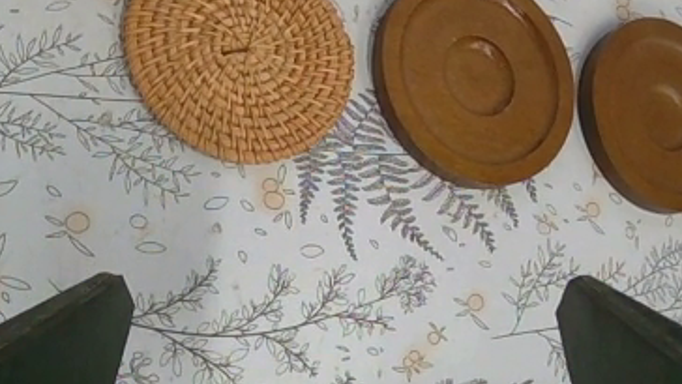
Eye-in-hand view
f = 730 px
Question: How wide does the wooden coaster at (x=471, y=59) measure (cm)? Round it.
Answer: 11cm

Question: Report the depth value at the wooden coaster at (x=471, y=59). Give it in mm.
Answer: 356mm

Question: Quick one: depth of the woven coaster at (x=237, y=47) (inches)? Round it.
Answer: 12in

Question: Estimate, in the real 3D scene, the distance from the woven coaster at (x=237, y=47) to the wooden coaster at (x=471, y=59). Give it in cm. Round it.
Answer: 12cm

